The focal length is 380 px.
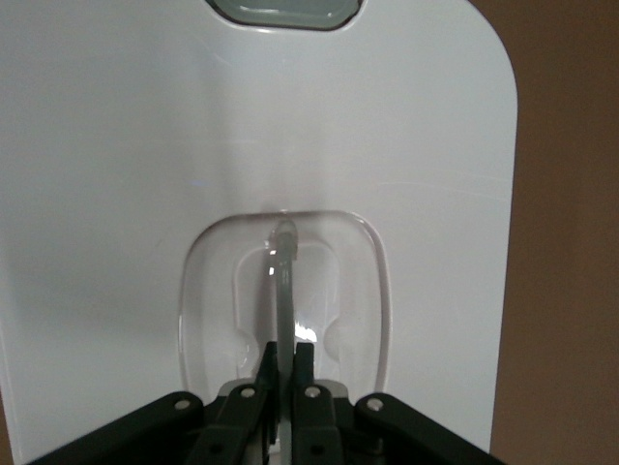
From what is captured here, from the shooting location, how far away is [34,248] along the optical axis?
14.4 centimetres

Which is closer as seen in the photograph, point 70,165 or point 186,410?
point 186,410

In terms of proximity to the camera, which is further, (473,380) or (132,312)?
(473,380)

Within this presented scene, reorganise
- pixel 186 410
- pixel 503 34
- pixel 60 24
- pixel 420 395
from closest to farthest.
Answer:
pixel 186 410 < pixel 60 24 < pixel 420 395 < pixel 503 34

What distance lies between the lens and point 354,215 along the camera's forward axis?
0.552ft

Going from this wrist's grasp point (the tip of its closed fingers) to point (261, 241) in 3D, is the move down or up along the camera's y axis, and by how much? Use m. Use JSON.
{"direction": "up", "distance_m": 0.060}

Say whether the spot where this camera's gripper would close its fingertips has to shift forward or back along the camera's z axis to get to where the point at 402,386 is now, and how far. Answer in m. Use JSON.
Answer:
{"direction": "forward", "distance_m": 0.029}

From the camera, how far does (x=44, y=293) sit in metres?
0.148

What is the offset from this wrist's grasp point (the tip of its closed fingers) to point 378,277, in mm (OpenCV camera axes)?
(41, -43, 11)

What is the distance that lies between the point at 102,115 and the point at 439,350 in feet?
0.610

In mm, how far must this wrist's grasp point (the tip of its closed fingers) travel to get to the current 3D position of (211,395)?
37

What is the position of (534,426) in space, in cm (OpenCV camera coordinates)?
(25.2, 21.5, 42.2)

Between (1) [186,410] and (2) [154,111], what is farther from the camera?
(2) [154,111]

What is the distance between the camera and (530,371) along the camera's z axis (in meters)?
0.406

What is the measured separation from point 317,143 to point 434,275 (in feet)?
0.281

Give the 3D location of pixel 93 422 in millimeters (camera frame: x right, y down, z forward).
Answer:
(-96, 82, 163)

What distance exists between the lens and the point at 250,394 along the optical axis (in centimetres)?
11.8

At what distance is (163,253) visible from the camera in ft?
0.508

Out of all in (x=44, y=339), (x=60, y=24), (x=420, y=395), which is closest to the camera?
(x=60, y=24)

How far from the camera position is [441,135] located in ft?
0.556

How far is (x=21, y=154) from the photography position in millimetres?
137

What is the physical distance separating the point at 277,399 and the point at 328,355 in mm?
45

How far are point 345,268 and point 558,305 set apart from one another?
1.133ft

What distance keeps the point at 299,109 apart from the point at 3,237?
125 mm

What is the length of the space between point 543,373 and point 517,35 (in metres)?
0.349

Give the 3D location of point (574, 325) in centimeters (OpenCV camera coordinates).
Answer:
(29.0, 9.9, 41.1)

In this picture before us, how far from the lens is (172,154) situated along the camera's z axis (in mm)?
147
